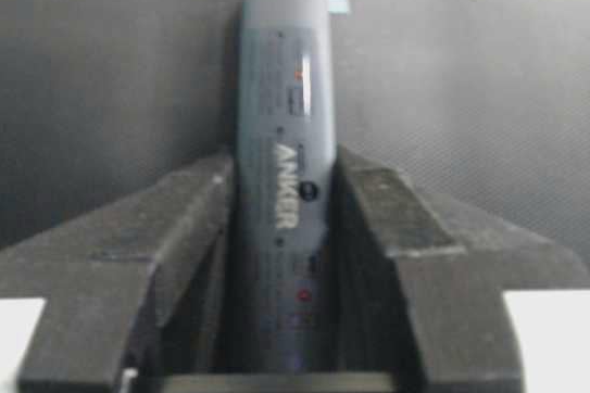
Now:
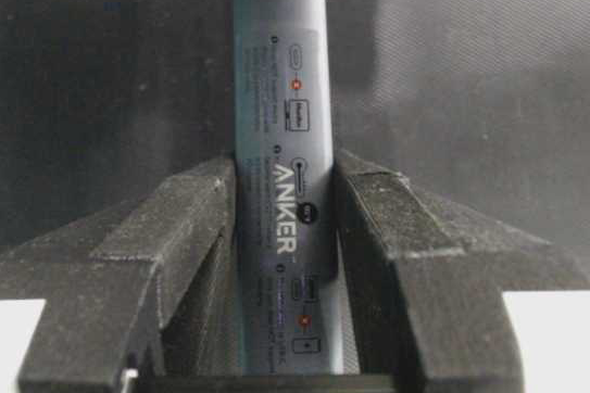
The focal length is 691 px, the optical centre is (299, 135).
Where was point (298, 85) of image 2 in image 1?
moved
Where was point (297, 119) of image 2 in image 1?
moved
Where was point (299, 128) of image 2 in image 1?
moved
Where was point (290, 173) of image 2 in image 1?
moved
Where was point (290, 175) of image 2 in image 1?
moved
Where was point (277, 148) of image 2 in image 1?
moved
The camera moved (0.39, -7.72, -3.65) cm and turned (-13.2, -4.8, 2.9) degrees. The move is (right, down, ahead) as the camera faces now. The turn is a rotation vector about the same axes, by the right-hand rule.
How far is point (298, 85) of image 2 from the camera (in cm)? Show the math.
Same point in image 1: it moved, so can't triangulate
Estimated depth: about 15.8 cm
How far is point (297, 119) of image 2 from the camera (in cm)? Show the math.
Same point in image 1: it moved, so can't triangulate
Estimated depth: about 15.7 cm
